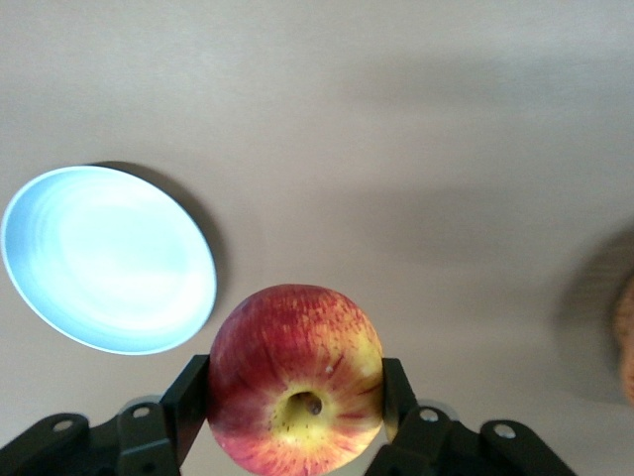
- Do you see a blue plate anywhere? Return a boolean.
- True
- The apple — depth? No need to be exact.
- About 13 cm
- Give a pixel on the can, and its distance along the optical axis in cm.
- I don't see the can anywhere in the frame.
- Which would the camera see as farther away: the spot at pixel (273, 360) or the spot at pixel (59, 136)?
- The spot at pixel (59, 136)
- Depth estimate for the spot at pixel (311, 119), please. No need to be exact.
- About 32 cm
